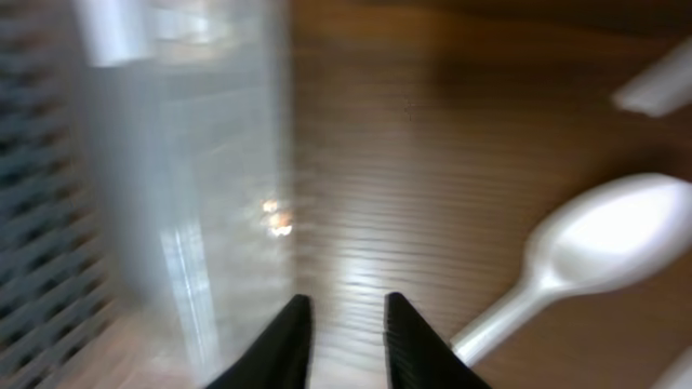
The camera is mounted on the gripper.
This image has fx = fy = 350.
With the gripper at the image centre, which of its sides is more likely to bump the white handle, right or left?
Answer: right
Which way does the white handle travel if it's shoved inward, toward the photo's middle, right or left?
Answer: left
